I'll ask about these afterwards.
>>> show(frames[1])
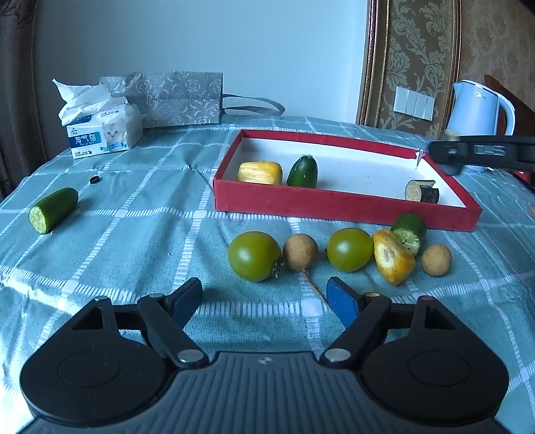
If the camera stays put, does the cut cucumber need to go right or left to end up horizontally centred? Right.
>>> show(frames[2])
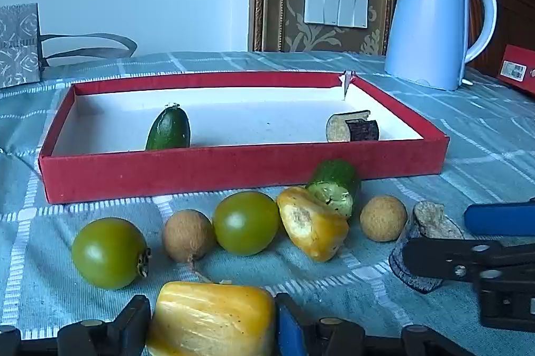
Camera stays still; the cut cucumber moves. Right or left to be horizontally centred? Right.
